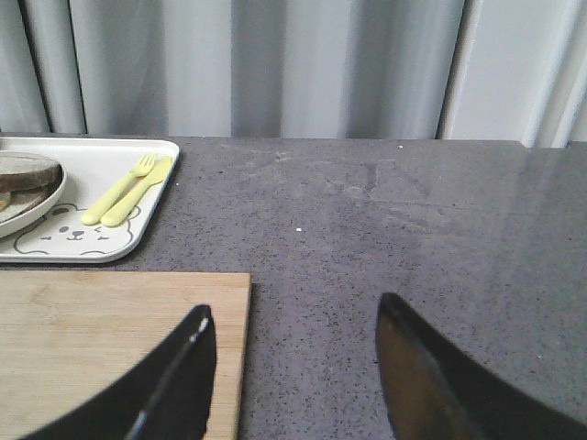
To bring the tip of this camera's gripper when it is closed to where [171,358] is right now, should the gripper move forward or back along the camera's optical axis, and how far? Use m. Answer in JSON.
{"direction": "back", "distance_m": 0.031}

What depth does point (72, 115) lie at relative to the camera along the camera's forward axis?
0.686 meters

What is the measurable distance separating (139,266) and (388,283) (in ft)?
0.773

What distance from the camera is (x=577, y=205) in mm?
549

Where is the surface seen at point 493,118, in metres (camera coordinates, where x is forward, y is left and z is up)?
(0.686, -0.306, 0.137)

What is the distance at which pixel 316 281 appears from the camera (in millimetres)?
421

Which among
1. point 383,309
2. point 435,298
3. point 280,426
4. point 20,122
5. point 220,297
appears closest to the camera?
point 383,309

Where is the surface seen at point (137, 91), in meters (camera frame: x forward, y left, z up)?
(0.701, 0.237, 0.182)

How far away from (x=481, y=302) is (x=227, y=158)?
38.1 cm

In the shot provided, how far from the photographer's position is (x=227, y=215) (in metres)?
0.510

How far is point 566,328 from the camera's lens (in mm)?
380

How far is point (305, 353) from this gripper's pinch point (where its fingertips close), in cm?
24.8

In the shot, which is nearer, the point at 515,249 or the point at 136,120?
the point at 515,249

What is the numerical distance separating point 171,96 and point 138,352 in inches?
18.59

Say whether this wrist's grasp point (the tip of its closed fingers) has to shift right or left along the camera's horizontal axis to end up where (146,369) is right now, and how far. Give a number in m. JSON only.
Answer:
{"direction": "left", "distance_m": 0.029}

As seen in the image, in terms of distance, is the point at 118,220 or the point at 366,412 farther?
the point at 118,220

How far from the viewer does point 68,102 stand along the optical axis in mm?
673

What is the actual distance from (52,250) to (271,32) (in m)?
0.403

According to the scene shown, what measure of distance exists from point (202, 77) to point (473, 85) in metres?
0.398

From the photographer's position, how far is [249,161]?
0.627 meters

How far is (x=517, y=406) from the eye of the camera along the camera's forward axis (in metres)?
0.066

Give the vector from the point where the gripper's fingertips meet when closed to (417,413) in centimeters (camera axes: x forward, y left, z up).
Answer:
(-3.9, -1.9, -0.3)

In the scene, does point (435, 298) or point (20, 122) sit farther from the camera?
point (20, 122)

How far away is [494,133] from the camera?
2.291 ft

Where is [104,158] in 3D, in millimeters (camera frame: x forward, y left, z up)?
(614, 252, 69)

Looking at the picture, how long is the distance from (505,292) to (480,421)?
39.4cm

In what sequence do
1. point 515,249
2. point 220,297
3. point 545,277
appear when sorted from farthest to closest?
point 515,249 → point 545,277 → point 220,297
